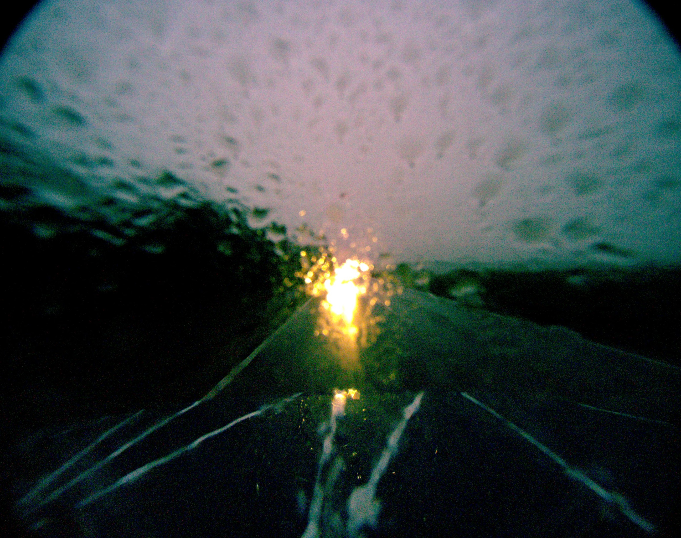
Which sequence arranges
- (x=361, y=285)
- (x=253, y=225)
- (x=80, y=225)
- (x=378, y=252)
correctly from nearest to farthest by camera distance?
1. (x=378, y=252)
2. (x=80, y=225)
3. (x=253, y=225)
4. (x=361, y=285)

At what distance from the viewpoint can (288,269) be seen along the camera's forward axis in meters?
33.3

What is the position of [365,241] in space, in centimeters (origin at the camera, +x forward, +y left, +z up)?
(258, -25, 33)

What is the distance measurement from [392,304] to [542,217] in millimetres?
9296

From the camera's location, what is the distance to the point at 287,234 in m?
35.0

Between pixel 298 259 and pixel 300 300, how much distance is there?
2700 centimetres

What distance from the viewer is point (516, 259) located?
2365 millimetres

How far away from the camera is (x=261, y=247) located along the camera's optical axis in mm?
25552

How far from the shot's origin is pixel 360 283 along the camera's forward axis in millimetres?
25868

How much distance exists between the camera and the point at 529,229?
2.11 metres

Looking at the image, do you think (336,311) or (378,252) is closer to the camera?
(378,252)

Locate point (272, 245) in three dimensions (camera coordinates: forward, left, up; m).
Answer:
(28.40, 8.25, 3.13)

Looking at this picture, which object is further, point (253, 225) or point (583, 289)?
point (583, 289)

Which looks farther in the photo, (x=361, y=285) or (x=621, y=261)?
(x=361, y=285)

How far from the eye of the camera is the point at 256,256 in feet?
69.2

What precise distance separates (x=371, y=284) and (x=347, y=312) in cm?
1525

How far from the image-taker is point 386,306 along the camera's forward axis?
10407 millimetres

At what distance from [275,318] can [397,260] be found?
7.54 meters

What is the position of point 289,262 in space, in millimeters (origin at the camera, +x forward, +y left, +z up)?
(32627, 7142, 1294)

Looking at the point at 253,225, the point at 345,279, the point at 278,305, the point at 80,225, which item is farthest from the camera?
the point at 345,279

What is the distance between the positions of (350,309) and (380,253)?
7.28m

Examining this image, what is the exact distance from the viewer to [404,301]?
11.8 metres

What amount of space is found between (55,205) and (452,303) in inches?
643
